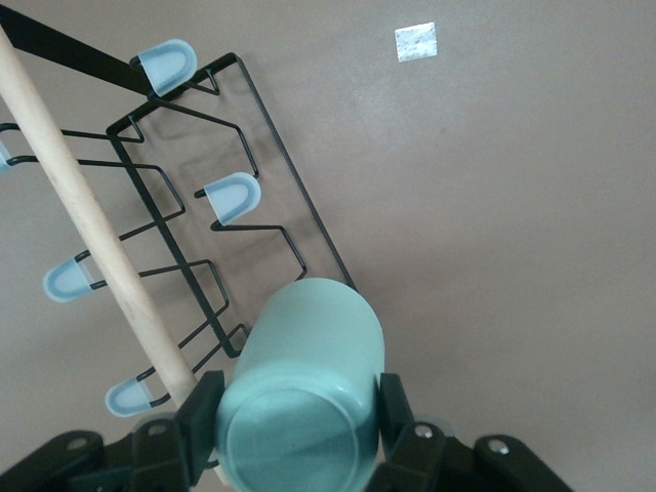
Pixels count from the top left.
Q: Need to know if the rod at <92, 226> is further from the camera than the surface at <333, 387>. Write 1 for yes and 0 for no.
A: 1
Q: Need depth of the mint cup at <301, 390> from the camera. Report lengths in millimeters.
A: 125 millimeters.
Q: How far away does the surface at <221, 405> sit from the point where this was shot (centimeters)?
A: 13.2 centimeters.
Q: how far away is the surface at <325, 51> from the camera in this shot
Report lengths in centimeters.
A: 31.5 centimeters.
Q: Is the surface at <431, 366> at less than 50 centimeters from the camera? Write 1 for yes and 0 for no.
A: 1
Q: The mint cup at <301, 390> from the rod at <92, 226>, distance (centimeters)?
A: 12.1 centimeters.
